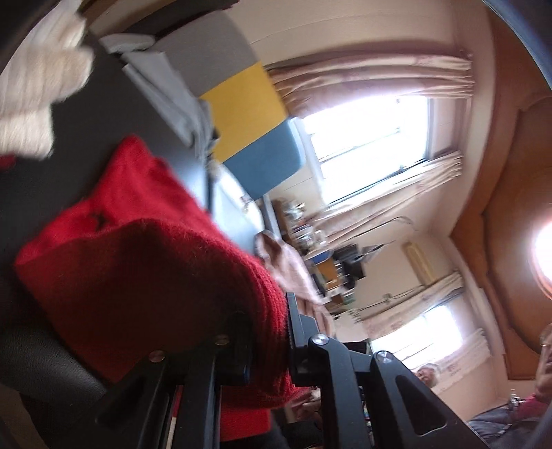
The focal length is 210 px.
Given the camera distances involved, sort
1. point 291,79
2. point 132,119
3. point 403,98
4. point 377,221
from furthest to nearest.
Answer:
point 377,221 > point 403,98 > point 291,79 > point 132,119

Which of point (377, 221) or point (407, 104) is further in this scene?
point (377, 221)

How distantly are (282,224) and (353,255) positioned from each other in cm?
153.0

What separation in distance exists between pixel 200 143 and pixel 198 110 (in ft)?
0.493

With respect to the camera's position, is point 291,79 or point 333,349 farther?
point 291,79

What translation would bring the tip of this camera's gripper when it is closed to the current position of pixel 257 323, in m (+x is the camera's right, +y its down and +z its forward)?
(-0.006, 0.001, -0.043)

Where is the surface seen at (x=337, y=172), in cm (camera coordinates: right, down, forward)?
(60.4, -61.8, 182.6)

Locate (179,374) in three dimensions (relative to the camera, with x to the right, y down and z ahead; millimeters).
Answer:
(-34, 49, 61)

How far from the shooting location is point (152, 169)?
26.5 centimetres

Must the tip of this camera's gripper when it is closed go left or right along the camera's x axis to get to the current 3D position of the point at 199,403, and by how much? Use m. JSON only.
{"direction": "left", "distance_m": 0.020}

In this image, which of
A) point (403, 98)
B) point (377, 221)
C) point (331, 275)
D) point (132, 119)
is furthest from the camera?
point (331, 275)

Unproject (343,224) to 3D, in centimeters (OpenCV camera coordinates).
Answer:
(69.5, -14.8, 196.7)

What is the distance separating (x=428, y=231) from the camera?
2.925m

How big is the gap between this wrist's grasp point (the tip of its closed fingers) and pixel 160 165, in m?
0.280

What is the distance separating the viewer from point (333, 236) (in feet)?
6.575

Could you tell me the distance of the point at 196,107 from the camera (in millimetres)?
704

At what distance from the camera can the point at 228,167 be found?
3.610 feet

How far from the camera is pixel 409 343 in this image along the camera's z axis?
2.487m

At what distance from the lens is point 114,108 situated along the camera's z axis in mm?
234

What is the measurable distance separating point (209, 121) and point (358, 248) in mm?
2543

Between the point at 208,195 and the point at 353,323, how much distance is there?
3071 mm

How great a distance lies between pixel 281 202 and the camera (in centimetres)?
179.6

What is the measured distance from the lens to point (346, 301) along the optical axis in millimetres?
3064

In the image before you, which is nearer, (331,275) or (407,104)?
(407,104)

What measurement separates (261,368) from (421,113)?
2.300 metres

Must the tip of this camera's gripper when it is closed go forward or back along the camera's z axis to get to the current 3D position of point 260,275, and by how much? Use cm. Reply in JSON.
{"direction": "back", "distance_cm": 3.3}

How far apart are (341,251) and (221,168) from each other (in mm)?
2217
